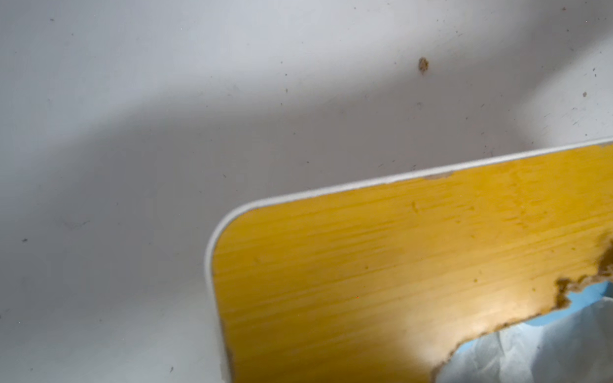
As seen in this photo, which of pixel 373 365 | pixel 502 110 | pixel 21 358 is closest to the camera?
pixel 373 365

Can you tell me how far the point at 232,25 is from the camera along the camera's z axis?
18.3 centimetres

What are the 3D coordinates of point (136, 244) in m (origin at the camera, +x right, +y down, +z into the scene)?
(-0.077, 0.024, 0.168)

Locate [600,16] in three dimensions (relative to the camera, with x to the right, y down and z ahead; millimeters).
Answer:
(205, -115, 212)

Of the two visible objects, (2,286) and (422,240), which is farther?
(2,286)

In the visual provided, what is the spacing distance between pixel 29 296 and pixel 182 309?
6.1 cm

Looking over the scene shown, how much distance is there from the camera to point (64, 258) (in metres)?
0.17

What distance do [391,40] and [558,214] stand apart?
0.457 ft

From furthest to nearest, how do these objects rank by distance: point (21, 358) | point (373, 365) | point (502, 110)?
point (502, 110) → point (21, 358) → point (373, 365)

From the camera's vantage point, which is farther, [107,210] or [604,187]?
[107,210]

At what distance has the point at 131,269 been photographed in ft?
0.55

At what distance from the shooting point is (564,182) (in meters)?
0.09

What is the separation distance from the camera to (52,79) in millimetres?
172

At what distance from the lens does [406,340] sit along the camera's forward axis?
78 millimetres

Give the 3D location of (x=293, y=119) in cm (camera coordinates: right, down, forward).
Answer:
(-0.5, -3.5, 18.1)

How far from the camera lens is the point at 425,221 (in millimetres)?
81

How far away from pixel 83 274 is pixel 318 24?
0.16m

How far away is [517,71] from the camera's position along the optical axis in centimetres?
20.0

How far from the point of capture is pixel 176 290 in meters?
0.17

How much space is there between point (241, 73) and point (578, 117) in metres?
0.22

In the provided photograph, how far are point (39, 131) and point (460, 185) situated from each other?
18.0 centimetres

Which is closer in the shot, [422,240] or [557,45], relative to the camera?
[422,240]

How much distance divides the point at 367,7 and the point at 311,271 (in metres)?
0.17
